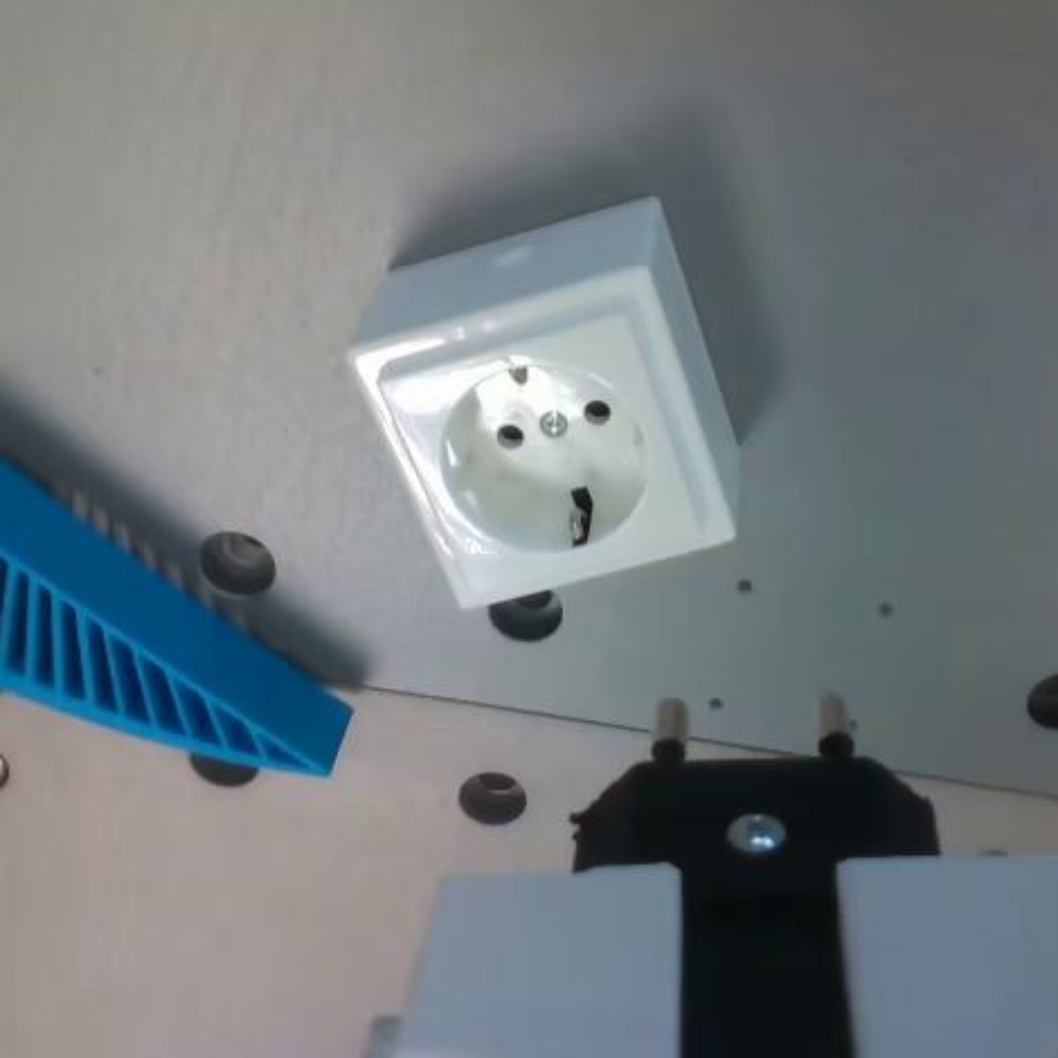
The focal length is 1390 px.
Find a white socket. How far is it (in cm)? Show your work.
Location: (536, 377)
Opposite edges: (498, 243), (591, 575)
Size in the image = sqrt((591 - 498)^2 + (575 - 243)^2) = 345 px
Physical size: about 7.1 cm
Distance from the camera = focal length * physical size / size in the image = 1390 * 7.1 / 345 = 28.6 cm
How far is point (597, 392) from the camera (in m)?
0.28
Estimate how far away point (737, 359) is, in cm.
30.8
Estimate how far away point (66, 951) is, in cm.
39.4
